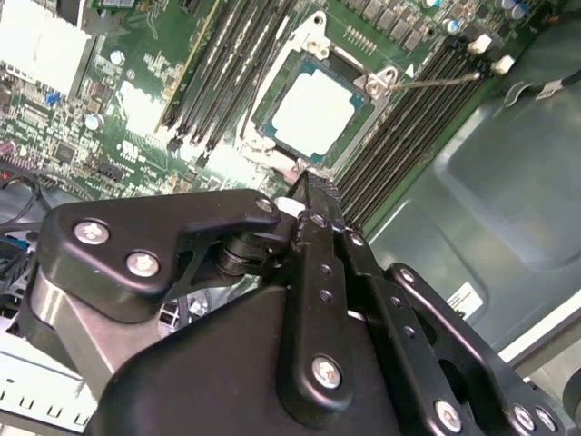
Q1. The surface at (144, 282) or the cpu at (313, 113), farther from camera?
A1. cpu at (313, 113)

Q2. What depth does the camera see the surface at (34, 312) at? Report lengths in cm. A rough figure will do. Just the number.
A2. 7

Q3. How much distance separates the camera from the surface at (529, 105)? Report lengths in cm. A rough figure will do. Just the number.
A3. 21

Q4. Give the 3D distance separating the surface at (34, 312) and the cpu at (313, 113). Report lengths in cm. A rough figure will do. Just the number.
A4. 19

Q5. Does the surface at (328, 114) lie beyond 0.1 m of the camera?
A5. yes

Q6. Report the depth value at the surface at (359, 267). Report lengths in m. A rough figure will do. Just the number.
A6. 0.12

